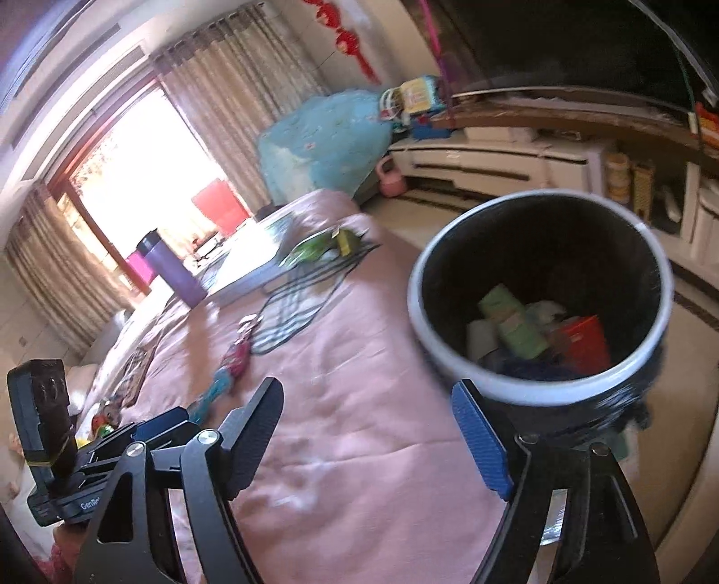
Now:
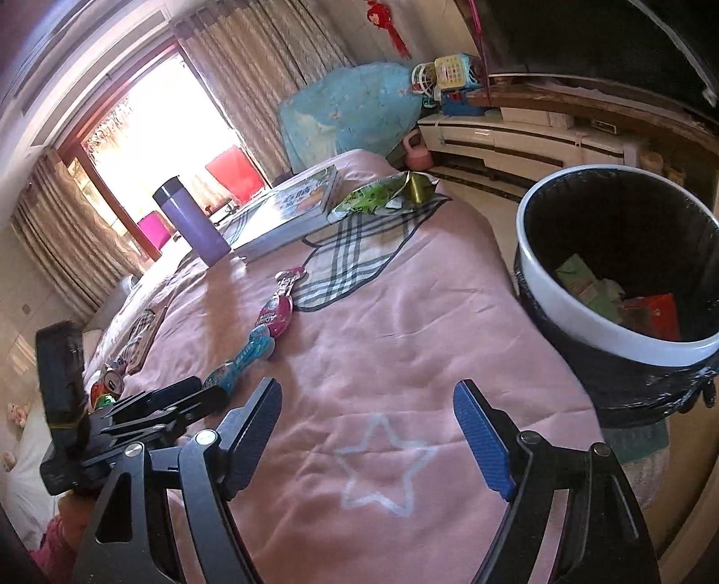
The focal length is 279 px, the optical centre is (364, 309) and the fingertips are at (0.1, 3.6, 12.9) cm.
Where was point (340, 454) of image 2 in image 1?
[271, 466]
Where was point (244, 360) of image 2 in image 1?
[211, 396]
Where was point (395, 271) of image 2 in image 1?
[322, 320]
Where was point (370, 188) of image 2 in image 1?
[312, 240]
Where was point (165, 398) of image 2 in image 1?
[149, 430]
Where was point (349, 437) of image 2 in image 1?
[277, 454]
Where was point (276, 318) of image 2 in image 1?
[235, 360]
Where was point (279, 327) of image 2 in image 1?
[237, 368]
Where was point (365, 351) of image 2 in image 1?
[293, 388]
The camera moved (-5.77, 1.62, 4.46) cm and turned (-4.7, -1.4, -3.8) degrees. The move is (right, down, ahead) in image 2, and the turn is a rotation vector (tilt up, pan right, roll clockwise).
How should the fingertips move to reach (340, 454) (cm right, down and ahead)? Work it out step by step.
Same point in image 1: (271, 466)
Lens distortion: too large to triangulate
Depth ~ 13.8 cm
Right of the camera ~ -1.3 cm
Down from the camera ~ 8.0 cm
From the fingertips = (right, down, depth) - fingertips = (-1.3, 8.0, 13.8) - (0.1, 3.6, 12.9) = (-1.4, 4.4, 0.9) cm
Between the fingers? no
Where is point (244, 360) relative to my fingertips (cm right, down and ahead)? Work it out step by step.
Same point in image 1: (211, 396)
Lens distortion: too large to triangulate
Depth ~ 21.1 cm
Right of the camera ~ -9.8 cm
Down from the camera ~ 4.2 cm
From the fingertips = (right, down, depth) - fingertips = (-9.8, 4.2, 21.1) - (0.1, 3.6, 12.9) = (-9.9, 0.6, 8.2) cm
Between the fingers? no
